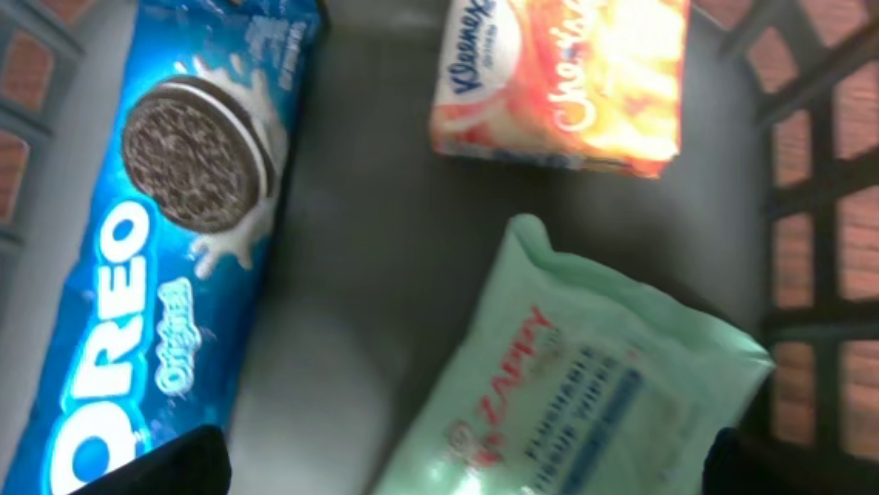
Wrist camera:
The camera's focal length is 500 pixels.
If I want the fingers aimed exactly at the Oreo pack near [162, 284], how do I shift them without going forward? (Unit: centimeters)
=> Left: 8.5 centimetres, then up: 0.8 centimetres.
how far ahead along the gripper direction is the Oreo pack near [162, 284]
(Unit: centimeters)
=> Approximately 5.6 centimetres.
